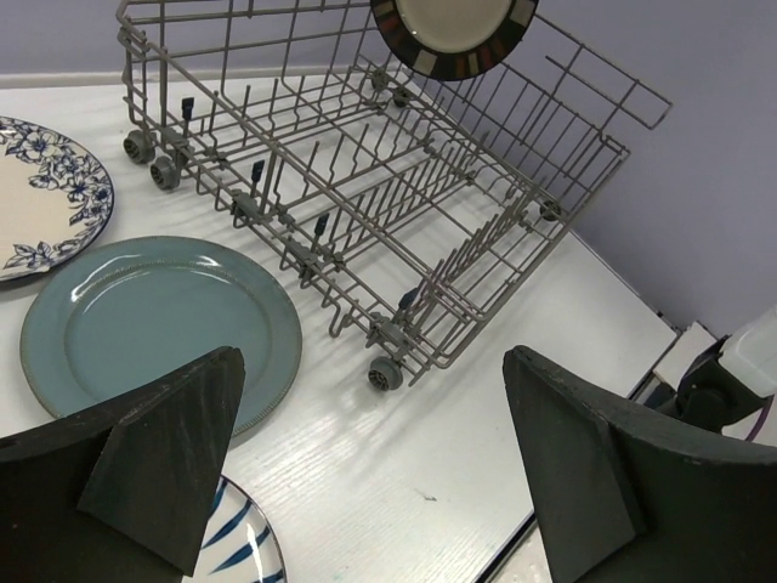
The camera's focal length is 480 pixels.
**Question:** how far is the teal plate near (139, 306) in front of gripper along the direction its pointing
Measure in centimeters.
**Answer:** Approx. 18.2cm

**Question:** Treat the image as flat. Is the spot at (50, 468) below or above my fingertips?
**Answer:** Below

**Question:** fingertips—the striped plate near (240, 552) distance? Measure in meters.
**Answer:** Approx. 0.273m

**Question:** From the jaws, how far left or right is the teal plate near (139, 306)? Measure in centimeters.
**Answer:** Left: 22.2cm

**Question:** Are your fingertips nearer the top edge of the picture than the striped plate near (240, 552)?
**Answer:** Yes

